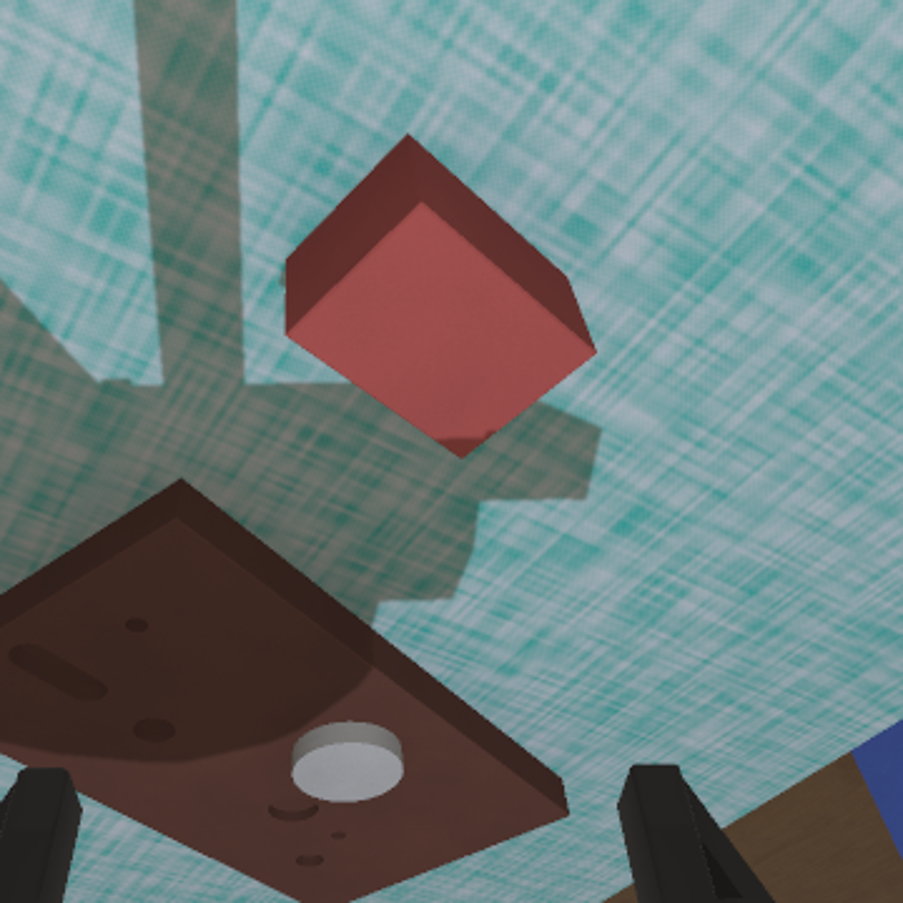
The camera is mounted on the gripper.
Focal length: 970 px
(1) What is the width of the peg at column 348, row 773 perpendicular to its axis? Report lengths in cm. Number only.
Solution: 3.4
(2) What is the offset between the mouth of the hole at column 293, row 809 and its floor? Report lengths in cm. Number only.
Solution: 0.4
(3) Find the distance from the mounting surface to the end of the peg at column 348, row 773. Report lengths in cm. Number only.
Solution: 0.7
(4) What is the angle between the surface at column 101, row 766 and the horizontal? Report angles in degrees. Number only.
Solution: 0
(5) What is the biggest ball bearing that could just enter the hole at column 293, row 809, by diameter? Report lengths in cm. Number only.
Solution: 1.7
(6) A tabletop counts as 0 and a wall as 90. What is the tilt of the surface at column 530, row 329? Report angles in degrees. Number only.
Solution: 0
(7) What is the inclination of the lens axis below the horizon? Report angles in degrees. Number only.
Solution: 48
